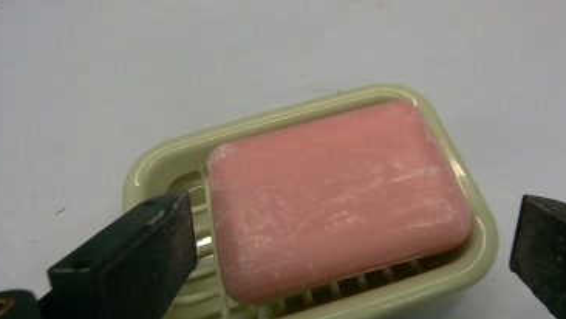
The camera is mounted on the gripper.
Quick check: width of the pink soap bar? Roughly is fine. ~5 centimeters.
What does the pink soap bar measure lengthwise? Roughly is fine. ~8 centimeters.
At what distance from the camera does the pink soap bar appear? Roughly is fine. ~10 centimeters.
